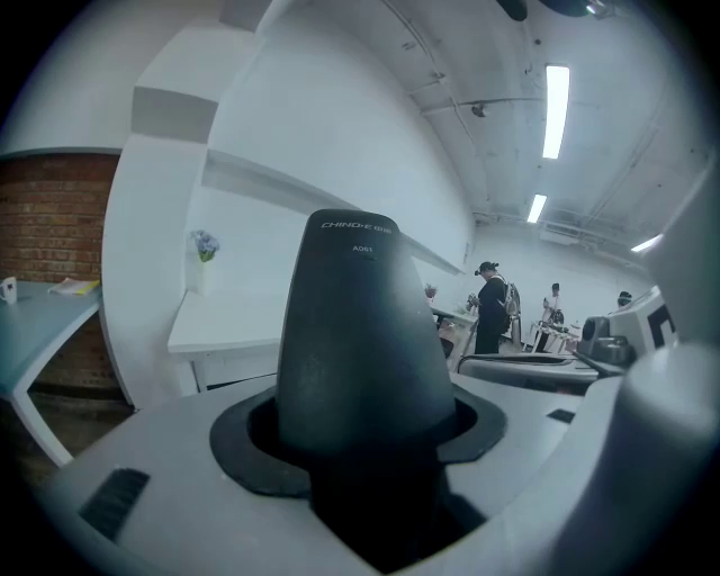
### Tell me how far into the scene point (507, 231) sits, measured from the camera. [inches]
Maybe 137.6 inches.

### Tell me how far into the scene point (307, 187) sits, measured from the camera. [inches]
Maybe 38.0 inches.

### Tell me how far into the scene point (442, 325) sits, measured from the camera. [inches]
Maybe 74.2 inches.

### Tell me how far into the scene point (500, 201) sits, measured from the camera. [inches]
Maybe 113.2 inches.

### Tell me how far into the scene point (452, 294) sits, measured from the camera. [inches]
Maybe 166.7 inches.

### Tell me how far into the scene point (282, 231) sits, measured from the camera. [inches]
Maybe 40.7 inches.

